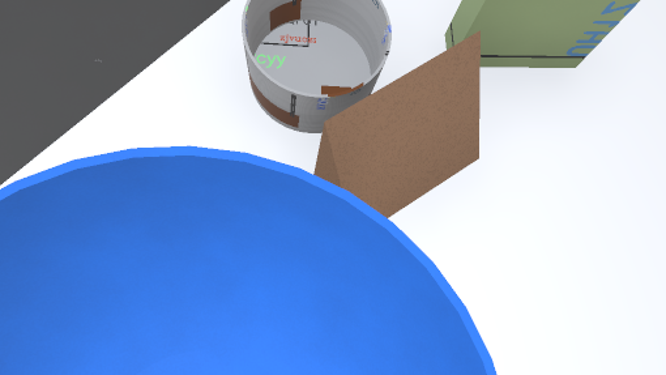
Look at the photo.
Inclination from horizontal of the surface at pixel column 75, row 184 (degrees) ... 77
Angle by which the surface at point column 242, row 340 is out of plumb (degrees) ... 74
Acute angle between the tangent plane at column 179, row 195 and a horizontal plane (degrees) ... 68
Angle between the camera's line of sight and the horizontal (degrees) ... 71
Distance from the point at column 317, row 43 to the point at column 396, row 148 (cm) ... 7
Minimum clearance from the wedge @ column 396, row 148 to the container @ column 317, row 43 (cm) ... 1
